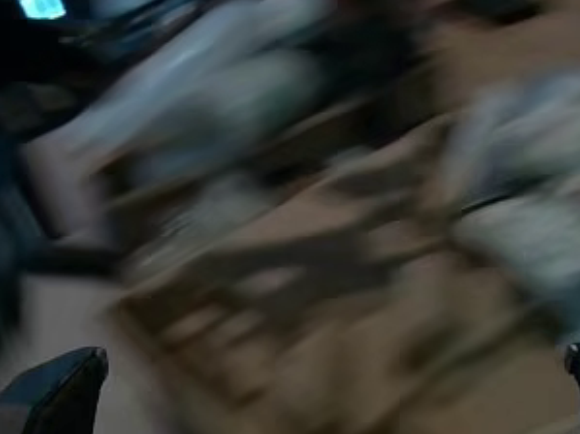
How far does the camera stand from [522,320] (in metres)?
0.33

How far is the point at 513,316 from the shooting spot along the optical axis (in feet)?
1.11

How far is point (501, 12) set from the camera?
0.89m

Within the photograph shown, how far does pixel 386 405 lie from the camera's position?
31.2 centimetres
